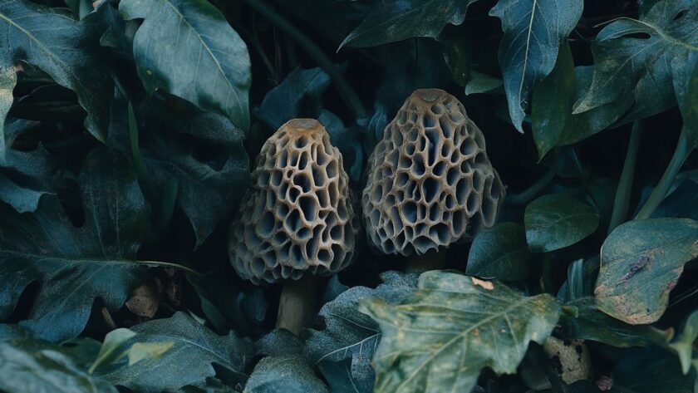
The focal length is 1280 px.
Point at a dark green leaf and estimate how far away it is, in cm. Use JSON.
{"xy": [197, 161], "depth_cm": 49.4}
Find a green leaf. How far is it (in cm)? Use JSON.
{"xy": [552, 101], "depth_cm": 46.9}
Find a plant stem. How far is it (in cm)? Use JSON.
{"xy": [626, 179], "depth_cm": 48.3}
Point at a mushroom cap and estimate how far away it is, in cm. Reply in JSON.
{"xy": [430, 179], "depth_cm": 47.9}
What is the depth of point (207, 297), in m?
0.509
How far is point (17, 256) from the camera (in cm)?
48.7
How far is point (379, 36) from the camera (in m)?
0.483
